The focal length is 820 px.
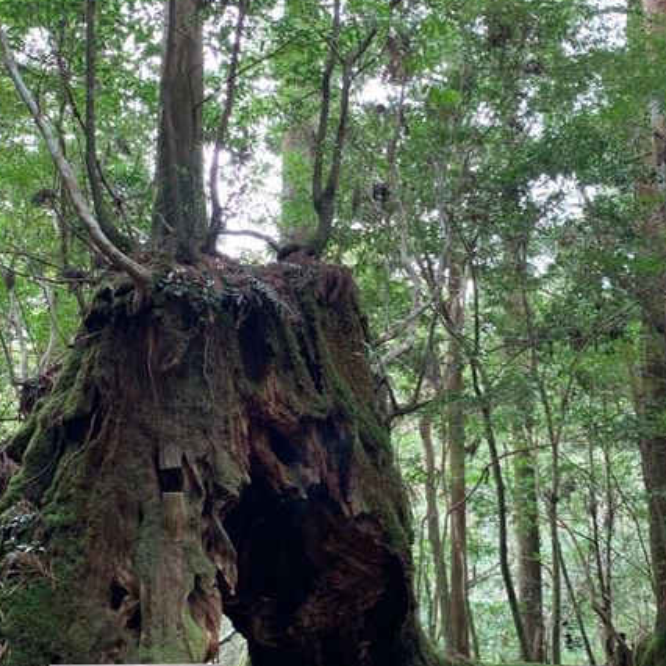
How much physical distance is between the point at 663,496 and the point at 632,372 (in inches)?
79.5

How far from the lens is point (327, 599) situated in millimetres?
6444

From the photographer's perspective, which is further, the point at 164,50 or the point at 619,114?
the point at 619,114

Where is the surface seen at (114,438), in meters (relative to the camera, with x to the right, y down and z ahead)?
(-1.47, 0.71, 5.45)

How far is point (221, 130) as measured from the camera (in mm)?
5914

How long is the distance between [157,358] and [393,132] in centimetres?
519

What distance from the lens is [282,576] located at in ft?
21.2

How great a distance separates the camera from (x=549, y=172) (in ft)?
31.1

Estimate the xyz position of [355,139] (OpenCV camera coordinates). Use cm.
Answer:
(27, -237, 1009)

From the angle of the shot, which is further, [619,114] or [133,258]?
[619,114]

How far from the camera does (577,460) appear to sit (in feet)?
62.1

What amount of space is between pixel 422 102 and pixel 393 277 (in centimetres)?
268

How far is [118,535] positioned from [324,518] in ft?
5.34

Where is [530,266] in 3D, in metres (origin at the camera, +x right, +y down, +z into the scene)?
(2.55, -0.86, 10.69)

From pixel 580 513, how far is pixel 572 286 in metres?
10.0

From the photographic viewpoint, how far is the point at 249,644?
22.2ft

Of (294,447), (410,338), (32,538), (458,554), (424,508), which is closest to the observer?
(32,538)

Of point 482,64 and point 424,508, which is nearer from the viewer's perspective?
point 482,64

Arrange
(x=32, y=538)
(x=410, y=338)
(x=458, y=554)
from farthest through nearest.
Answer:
(x=458, y=554) → (x=410, y=338) → (x=32, y=538)

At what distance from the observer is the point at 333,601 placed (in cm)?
645

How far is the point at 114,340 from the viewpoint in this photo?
18.6 feet

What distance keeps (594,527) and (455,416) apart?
10.5 ft

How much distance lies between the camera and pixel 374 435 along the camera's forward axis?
6558 millimetres
